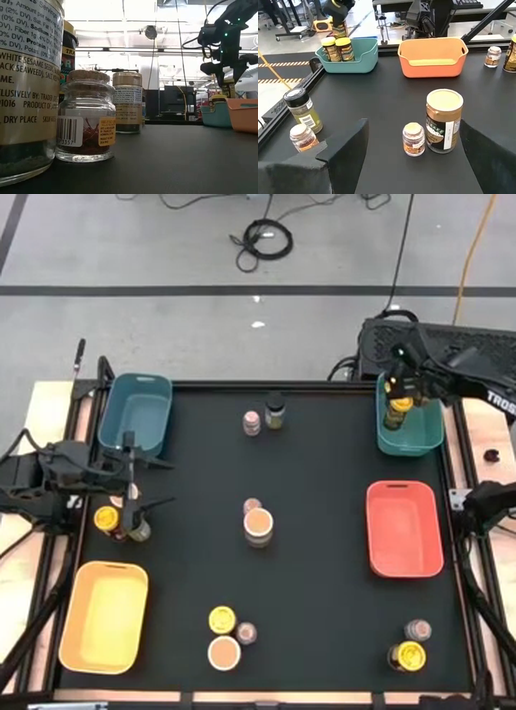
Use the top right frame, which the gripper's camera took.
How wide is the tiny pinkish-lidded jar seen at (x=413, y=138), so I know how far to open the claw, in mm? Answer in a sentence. The real-world width of the tiny pinkish-lidded jar seen at (x=413, y=138) is close to 40 millimeters.
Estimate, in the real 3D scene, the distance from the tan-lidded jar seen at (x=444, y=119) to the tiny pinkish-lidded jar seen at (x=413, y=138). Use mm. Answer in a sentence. Measured point to point, the tan-lidded jar seen at (x=444, y=119) and the tiny pinkish-lidded jar seen at (x=413, y=138) are 67 millimeters apart.
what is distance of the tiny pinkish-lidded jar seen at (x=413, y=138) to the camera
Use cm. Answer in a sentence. Measured from the camera, the tiny pinkish-lidded jar seen at (x=413, y=138) is 31 centimeters away.
